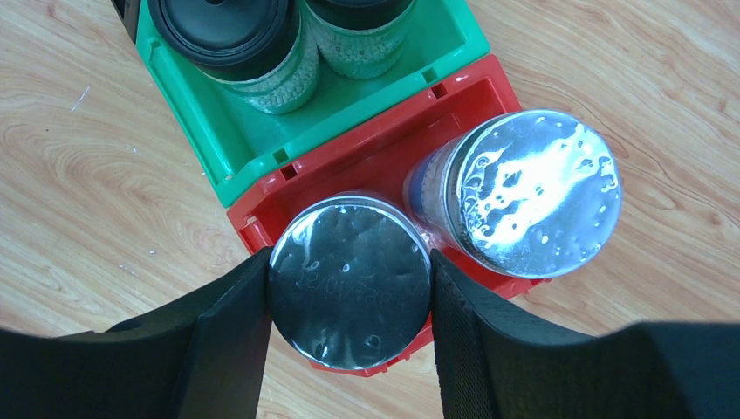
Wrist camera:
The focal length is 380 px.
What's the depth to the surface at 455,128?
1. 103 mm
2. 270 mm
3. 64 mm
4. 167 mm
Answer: 2
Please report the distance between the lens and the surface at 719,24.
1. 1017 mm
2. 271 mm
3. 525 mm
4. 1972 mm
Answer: 2
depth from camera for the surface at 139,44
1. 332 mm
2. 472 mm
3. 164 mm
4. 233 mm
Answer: 4
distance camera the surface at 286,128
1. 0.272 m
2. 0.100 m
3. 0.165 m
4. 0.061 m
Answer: 1
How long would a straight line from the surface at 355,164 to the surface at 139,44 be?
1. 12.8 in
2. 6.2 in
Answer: 2
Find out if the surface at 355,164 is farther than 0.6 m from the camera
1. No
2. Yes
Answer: 1
